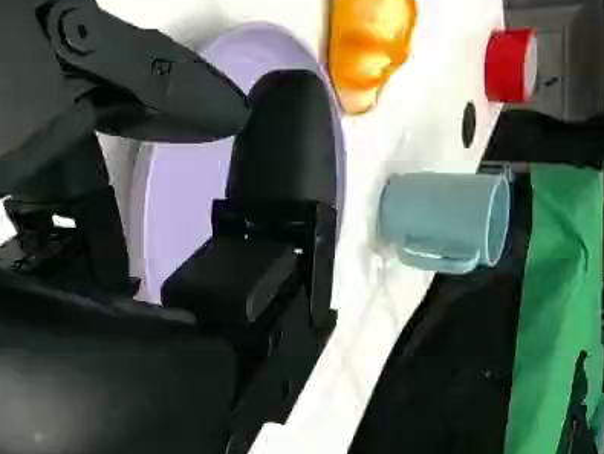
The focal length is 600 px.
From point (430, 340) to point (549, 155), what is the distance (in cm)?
68.4

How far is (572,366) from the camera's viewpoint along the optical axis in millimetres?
1070

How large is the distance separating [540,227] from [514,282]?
137mm

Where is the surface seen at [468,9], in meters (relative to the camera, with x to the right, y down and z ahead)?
(0.192, -0.253, 0.709)

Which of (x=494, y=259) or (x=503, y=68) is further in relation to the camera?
(x=503, y=68)

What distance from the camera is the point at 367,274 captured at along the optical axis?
0.544 metres

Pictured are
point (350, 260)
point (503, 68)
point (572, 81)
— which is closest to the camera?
point (350, 260)

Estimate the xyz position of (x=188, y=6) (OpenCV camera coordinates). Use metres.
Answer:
(-0.057, -0.111, 0.295)

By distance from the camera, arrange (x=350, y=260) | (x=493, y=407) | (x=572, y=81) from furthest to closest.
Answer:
(x=572, y=81), (x=493, y=407), (x=350, y=260)

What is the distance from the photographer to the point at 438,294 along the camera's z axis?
3.642 feet

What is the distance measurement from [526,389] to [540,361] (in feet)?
0.179

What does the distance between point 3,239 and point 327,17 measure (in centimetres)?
28.3

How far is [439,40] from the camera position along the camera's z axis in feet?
2.078

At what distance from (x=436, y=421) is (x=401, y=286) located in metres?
0.414

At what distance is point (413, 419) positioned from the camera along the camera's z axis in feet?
3.128

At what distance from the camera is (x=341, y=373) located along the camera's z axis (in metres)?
0.521

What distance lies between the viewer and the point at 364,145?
1.650ft

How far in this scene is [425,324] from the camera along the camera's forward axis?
106.8 cm

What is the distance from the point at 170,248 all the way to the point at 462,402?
2.536 ft

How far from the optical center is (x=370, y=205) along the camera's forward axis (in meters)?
0.528

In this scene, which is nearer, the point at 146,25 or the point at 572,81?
the point at 146,25

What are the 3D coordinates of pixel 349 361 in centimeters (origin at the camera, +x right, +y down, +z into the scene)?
(4.0, 11.7, 53.1)

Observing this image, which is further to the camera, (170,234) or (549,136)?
(549,136)
